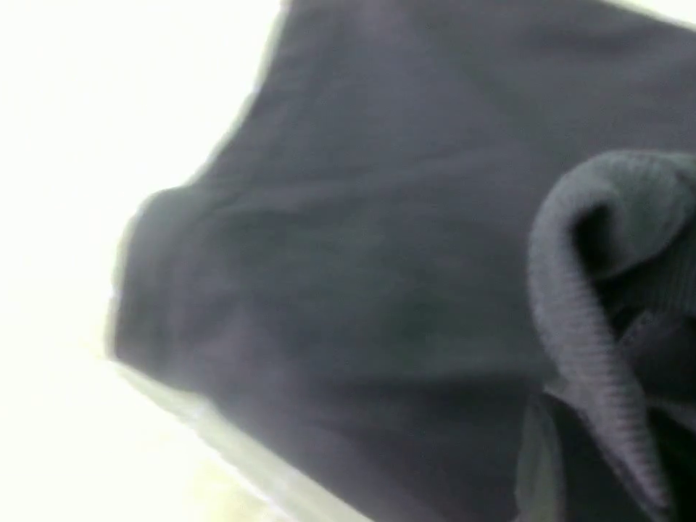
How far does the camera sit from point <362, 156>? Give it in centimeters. Close to 29.8cm.
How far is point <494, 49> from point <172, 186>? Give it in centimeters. About 15.5cm apart.
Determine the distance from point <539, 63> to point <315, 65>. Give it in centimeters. Close to 9.8cm.
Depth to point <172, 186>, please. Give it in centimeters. 30.7cm, roughly.
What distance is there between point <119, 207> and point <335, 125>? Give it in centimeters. Close to 11.4cm.
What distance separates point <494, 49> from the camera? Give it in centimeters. It's 27.3cm away.
